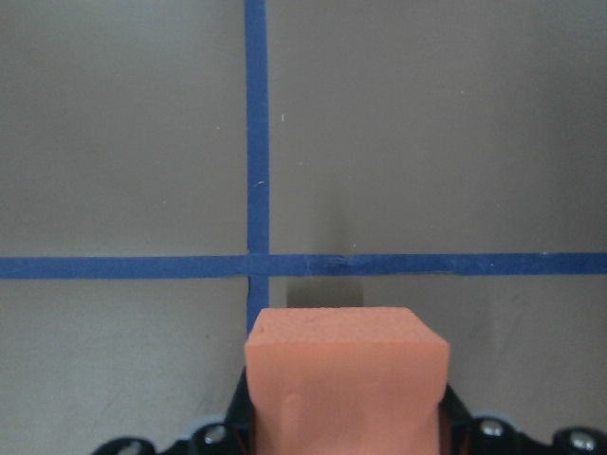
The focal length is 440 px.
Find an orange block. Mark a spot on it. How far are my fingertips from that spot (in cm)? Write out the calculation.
Where the fingertips would meet: at (338, 387), depth ≈ 16.0 cm
Orange block: at (346, 381), depth ≈ 12.4 cm
Forward = object depth - fingertip depth = 12.4 - 16.0 = -3.6 cm
Right of the fingertips ≈ 0.0 cm
Down from the fingertips ≈ -1.5 cm
Total distance = sqrt(forward^2 + right^2 + down^2) = sqrt((-3.6)^2 + 0.0^2 + (-1.5)^2) = 3.9 cm
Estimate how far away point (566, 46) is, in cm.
20.2
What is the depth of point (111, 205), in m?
0.200
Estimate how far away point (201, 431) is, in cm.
10.9
